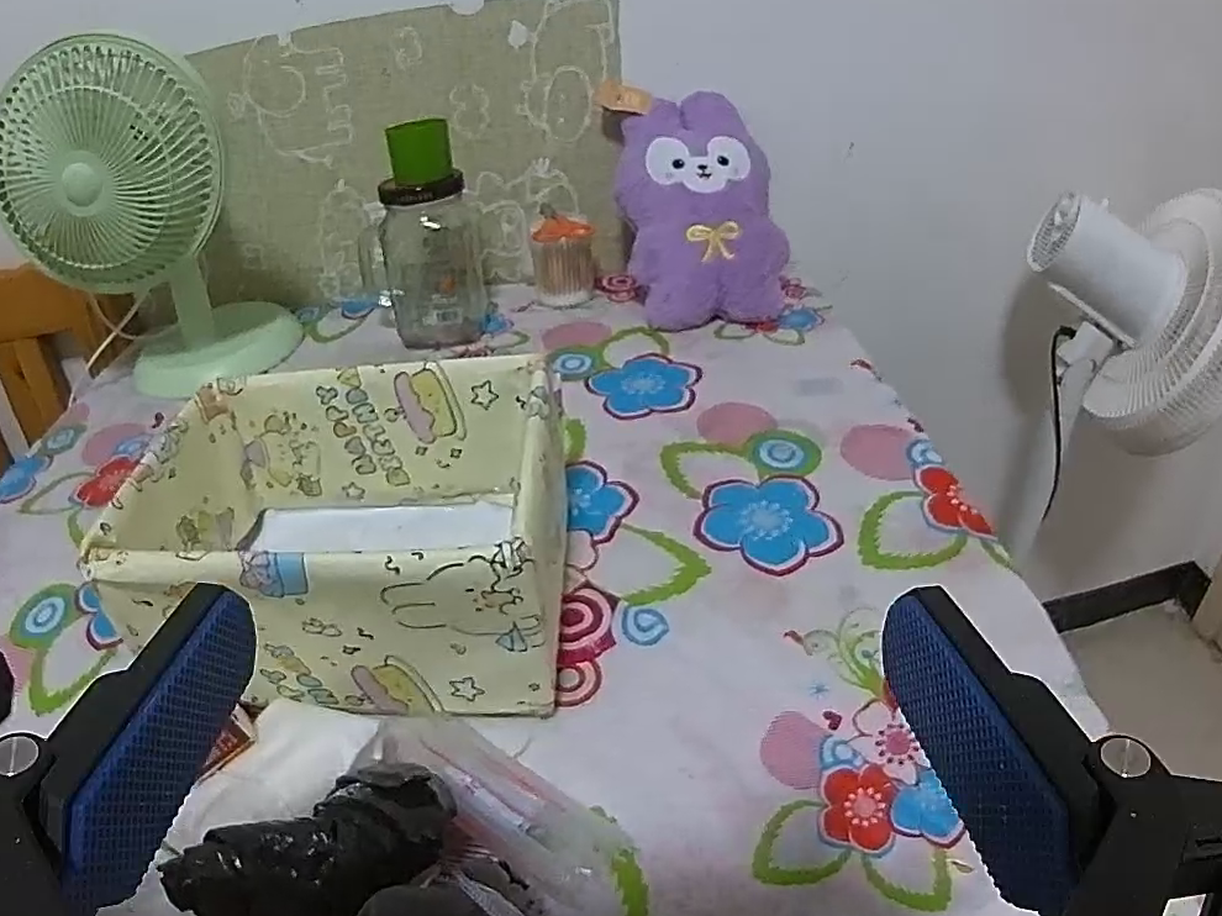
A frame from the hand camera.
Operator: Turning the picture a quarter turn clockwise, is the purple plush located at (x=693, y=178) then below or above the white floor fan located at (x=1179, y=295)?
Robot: above
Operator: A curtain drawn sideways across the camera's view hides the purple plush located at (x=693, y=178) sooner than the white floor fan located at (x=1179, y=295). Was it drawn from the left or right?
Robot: left
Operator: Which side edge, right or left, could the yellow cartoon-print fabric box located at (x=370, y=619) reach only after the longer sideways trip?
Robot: right
